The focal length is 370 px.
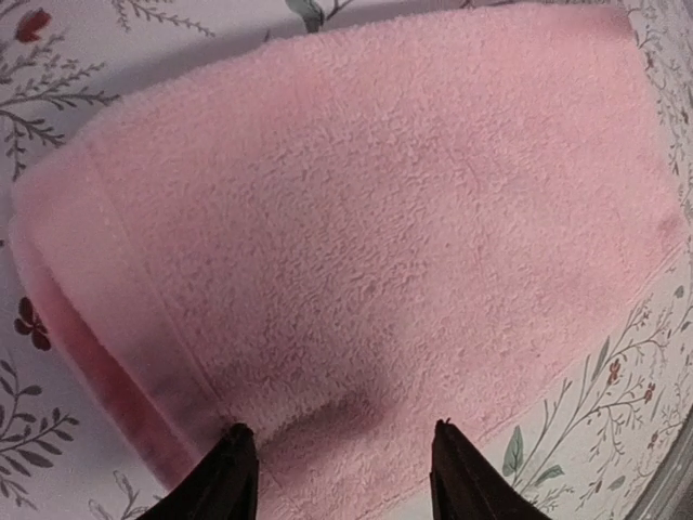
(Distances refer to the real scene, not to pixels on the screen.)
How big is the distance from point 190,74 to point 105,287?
7.1cm

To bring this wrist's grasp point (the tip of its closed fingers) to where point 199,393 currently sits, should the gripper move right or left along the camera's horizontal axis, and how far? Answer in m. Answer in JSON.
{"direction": "left", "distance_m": 0.042}

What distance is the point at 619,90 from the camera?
0.516 ft

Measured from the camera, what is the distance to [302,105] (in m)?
0.107

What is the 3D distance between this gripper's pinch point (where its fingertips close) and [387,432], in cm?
2.3

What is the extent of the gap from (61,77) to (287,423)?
13.4cm

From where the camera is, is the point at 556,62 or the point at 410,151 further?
the point at 556,62

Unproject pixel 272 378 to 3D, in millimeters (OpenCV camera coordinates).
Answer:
(-20, 36, 101)

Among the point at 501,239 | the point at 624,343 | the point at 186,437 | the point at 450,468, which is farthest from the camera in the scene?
the point at 624,343

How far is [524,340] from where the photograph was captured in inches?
4.97

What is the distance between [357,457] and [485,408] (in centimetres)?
5.1

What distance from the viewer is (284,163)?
0.105 m

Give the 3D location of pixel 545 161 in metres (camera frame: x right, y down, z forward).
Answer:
(0.082, -0.037, 0.131)

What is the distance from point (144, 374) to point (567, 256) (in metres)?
0.159

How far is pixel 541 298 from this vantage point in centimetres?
12.8

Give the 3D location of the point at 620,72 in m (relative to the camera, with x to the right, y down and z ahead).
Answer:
(0.168, -0.110, 0.160)

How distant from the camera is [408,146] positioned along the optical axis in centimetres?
11.3

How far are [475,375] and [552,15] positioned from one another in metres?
0.181

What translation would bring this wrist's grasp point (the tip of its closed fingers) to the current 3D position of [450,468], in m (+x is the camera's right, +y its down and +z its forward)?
(0.025, -0.001, -0.018)

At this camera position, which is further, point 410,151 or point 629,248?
point 629,248

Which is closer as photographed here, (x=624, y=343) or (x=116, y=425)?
(x=116, y=425)

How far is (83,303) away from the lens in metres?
0.089

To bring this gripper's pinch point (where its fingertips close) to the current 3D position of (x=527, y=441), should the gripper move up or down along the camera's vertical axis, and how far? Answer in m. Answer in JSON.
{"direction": "down", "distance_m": 0.039}

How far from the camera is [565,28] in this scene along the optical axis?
14.5 cm

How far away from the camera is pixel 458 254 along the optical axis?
4.65 inches

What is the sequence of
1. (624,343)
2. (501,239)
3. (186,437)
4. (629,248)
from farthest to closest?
(624,343), (629,248), (501,239), (186,437)

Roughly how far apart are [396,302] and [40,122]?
0.131 metres
